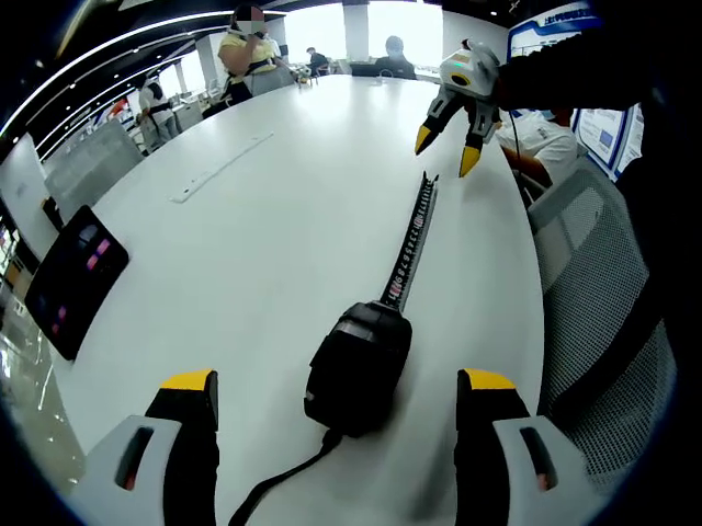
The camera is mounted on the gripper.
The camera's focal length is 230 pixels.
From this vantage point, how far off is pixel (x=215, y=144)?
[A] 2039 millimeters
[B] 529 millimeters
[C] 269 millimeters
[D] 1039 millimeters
[B]

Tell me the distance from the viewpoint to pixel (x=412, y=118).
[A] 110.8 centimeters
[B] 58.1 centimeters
[B]

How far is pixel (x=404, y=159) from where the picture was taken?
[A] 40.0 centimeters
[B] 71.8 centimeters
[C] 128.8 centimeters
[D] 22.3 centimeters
[A]

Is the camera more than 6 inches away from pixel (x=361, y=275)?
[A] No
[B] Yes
[B]

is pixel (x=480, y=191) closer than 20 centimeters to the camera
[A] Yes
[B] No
[B]

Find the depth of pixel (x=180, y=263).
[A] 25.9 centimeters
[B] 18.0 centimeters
[A]

